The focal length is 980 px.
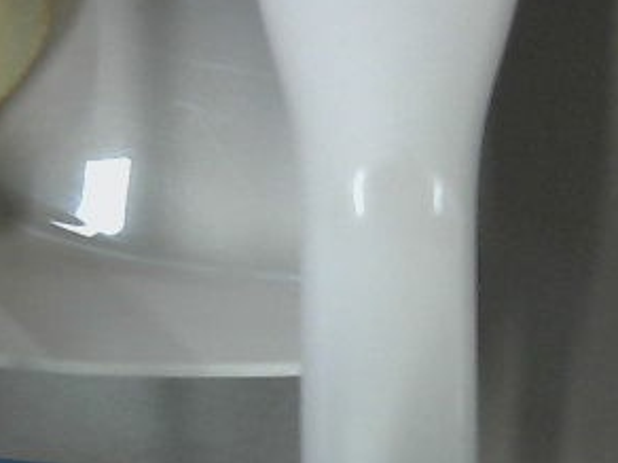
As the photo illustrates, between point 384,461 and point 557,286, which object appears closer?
point 384,461

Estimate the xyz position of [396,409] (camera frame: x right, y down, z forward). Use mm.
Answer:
(11, 23, 125)

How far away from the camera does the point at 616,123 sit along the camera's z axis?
20.5cm

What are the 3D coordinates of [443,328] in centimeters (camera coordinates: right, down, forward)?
(1.7, 1.3, 12.7)

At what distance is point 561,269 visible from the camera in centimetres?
21.3

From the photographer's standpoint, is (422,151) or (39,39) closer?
(422,151)

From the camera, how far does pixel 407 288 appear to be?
0.13 metres

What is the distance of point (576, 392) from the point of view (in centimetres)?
21.9

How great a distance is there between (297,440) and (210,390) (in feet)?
0.08

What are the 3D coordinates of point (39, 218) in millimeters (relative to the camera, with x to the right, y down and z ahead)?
(-59, -3, 216)

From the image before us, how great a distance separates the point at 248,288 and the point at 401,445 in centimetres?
9.3

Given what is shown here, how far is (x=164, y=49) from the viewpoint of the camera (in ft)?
0.68

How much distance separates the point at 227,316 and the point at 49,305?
0.04 m

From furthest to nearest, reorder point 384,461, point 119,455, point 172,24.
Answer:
point 119,455 > point 172,24 > point 384,461

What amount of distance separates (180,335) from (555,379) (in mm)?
84

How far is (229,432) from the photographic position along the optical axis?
0.23m

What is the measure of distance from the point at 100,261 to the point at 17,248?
1.8 centimetres

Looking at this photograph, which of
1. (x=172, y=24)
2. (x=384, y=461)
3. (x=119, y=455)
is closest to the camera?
(x=384, y=461)

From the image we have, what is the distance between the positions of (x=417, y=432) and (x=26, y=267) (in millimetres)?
118

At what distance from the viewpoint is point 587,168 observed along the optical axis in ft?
0.68

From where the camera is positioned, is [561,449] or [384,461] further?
[561,449]

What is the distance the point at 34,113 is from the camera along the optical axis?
0.693 ft

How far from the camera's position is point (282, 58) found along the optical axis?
13.5 centimetres
